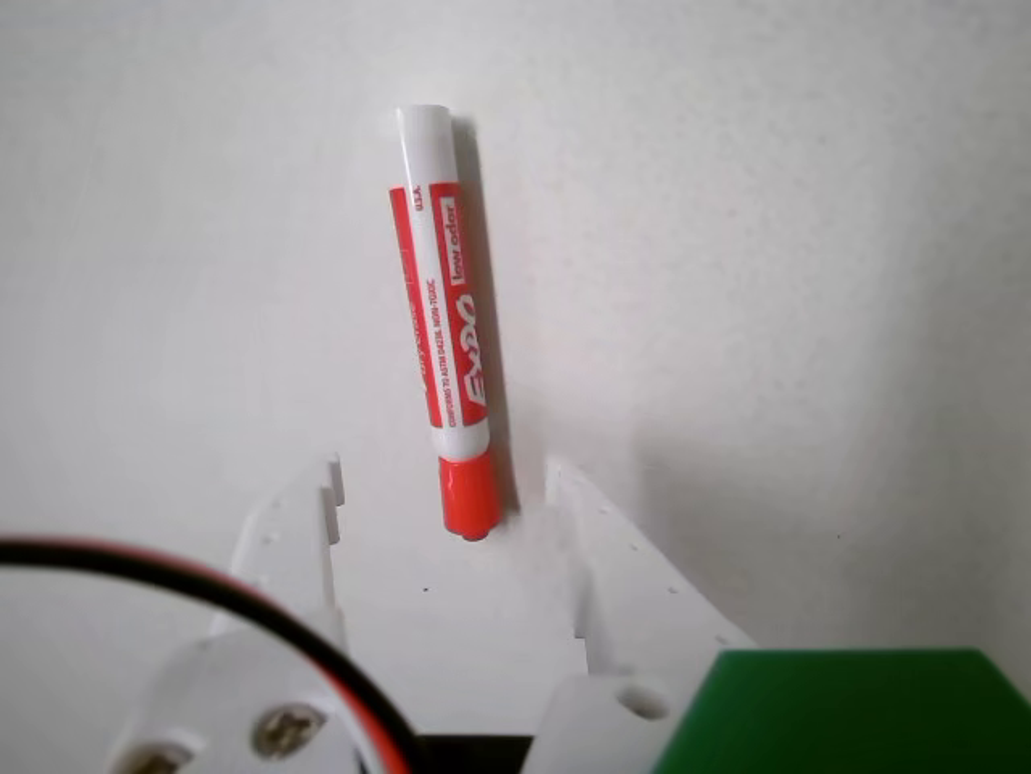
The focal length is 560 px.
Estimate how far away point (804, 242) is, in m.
0.134
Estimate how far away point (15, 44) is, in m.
0.170
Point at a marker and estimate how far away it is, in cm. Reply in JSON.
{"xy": [427, 200], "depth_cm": 13.6}
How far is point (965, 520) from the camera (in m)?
0.145
